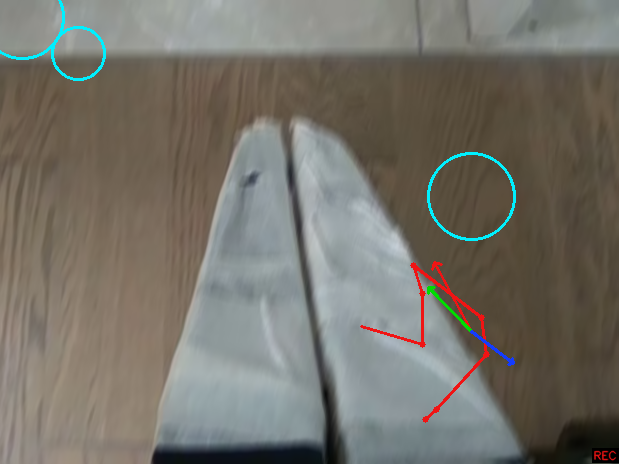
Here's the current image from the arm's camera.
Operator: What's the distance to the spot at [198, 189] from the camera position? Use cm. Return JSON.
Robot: {"result_cm": 79}
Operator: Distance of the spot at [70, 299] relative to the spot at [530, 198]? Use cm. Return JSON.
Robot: {"result_cm": 53}
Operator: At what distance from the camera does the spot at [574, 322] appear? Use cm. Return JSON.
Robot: {"result_cm": 80}
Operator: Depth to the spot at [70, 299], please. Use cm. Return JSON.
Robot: {"result_cm": 75}
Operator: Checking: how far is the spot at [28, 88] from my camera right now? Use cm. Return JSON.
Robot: {"result_cm": 79}
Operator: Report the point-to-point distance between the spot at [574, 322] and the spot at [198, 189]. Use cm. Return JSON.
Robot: {"result_cm": 44}
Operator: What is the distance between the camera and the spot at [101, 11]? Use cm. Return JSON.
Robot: {"result_cm": 82}
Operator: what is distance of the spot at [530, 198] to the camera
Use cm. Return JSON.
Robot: {"result_cm": 83}
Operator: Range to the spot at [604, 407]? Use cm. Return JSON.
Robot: {"result_cm": 79}
